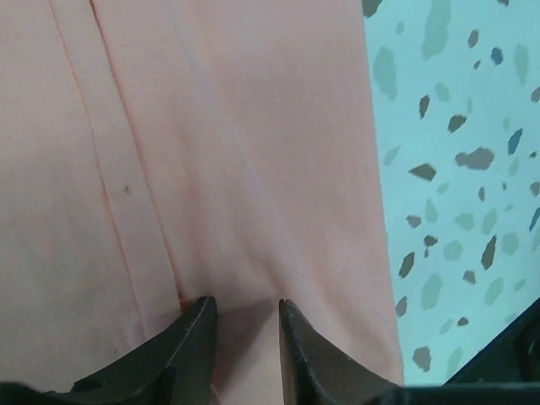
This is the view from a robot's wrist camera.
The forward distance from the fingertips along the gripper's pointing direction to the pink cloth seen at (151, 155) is 2.5 centimeters.
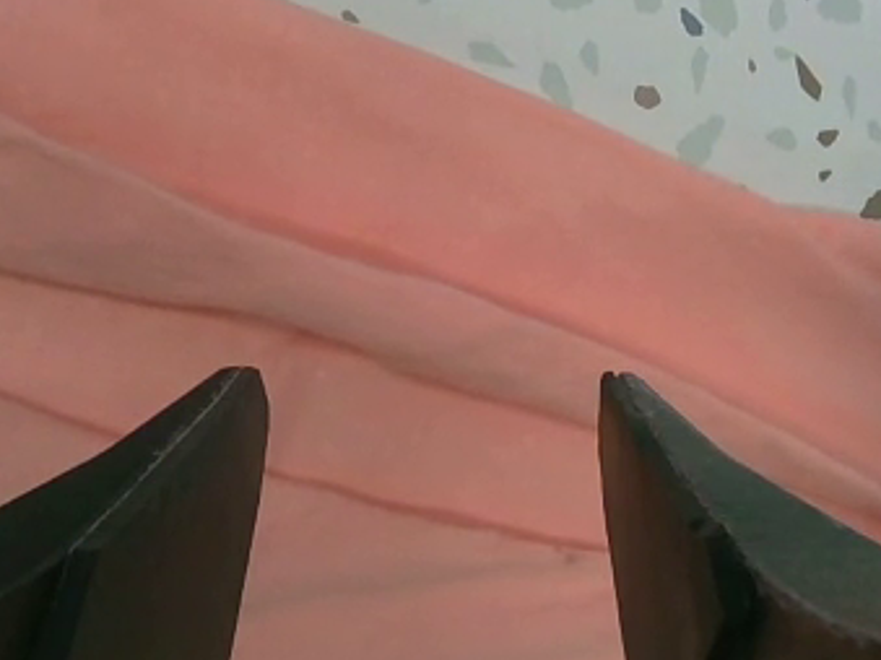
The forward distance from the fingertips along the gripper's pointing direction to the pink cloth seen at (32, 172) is 8.8 centimeters.
